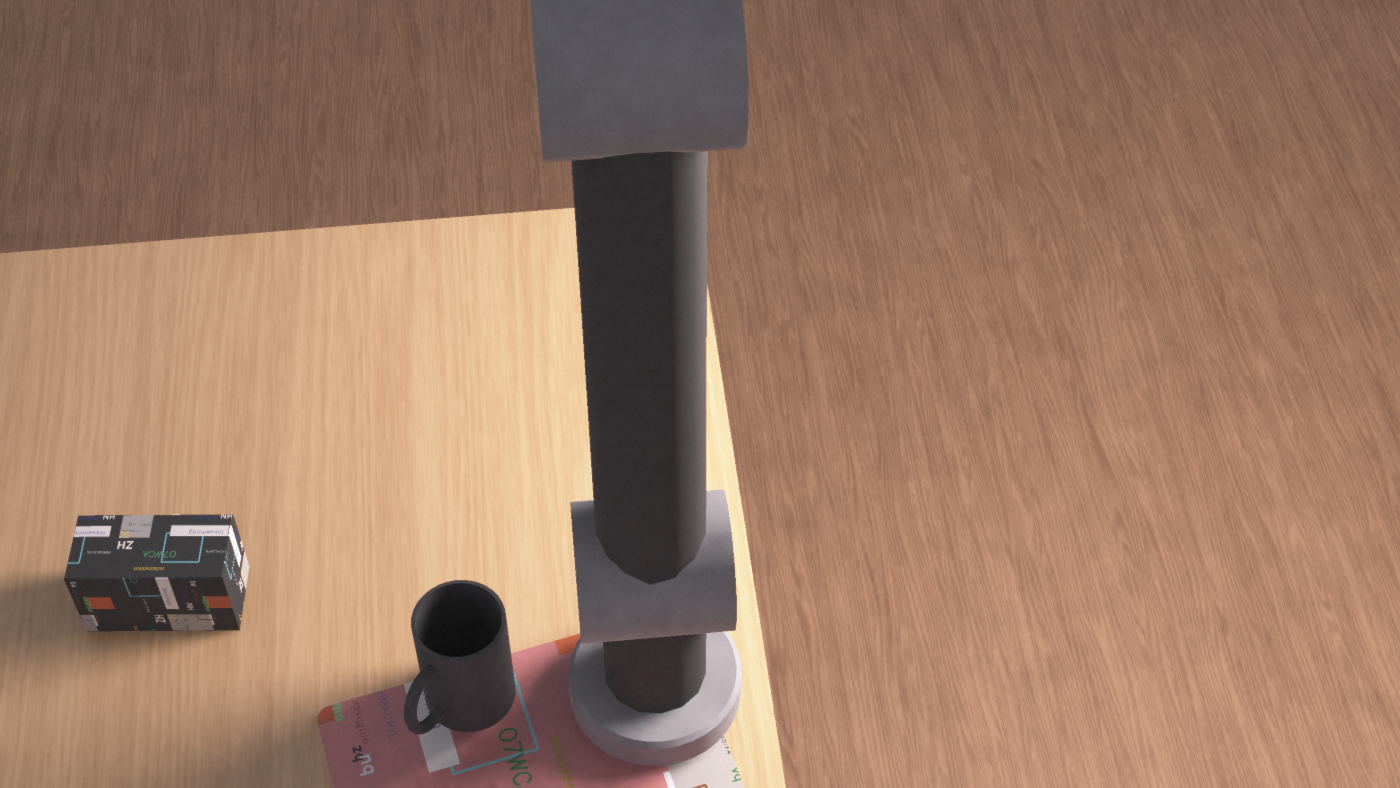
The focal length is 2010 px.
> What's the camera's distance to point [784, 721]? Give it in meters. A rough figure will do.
The camera is 2.5 m from point [784, 721].
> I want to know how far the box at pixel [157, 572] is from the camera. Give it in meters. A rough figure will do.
The box at pixel [157, 572] sits about 1.6 m away.
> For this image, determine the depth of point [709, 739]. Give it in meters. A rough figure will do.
Roughly 1.6 m from the viewpoint.
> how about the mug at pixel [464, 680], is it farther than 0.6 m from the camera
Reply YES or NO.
YES
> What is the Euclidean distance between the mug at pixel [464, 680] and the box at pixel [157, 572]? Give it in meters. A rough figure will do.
About 0.3 m, straight-line.
